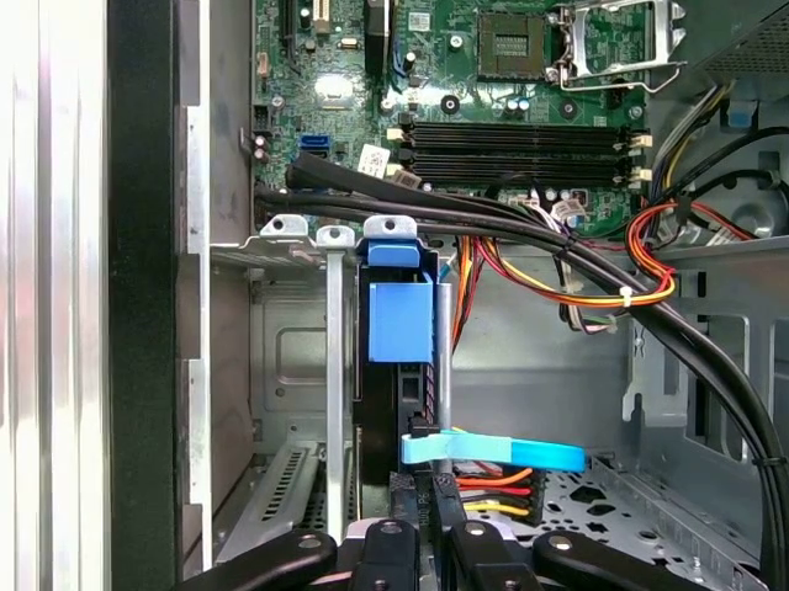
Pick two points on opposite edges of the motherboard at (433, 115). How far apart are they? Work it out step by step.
Physical size ≈ 24.3 cm
Opposite edges: (253, 113), (642, 118)
Size in the image = √((642 − 253)² + (118 − 113)²) = 389 px
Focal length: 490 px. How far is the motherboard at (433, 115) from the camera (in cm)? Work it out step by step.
Depth = focal length × physical size / size in the image = 490 × 24.3 / 389 = 30.6 cm
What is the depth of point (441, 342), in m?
0.169
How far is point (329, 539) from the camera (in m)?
0.105
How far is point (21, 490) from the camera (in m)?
0.308
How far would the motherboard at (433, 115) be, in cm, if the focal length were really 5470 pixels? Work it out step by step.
Depth = focal length × physical size / size in the image = 5470 × 24.3 / 389 = 341.7 cm
